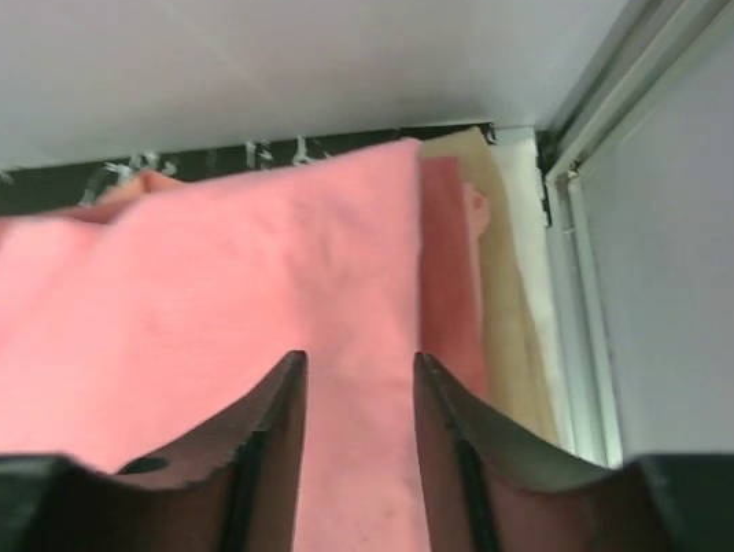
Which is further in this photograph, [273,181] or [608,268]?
[608,268]

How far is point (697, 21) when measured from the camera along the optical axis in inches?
8.40

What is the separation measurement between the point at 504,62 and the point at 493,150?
0.05 m

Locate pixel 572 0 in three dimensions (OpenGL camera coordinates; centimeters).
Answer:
(9.2, 12.2, -24.1)

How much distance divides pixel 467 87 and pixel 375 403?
190 millimetres

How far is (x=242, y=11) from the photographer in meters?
0.23

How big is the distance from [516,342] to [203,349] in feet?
0.52

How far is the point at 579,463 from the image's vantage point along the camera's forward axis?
0.07m

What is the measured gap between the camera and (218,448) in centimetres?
8.2

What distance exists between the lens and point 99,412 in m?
0.20

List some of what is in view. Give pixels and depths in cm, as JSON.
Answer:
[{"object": "cream t-shirt", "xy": [504, 283], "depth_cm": 28.3}, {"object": "white wall", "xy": [265, 41], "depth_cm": 25.1}, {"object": "rose-red t-shirt", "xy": [447, 275], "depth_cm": 24.1}]

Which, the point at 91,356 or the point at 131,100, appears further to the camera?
the point at 131,100

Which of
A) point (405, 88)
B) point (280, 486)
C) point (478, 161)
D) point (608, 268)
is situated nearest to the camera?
point (280, 486)

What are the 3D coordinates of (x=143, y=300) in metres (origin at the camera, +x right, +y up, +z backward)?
(-0.087, -0.009, -0.208)

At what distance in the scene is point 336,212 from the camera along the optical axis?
0.20 metres

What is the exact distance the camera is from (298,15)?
235 millimetres

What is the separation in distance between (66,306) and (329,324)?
10.9 cm

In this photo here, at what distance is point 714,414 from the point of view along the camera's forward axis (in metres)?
0.24
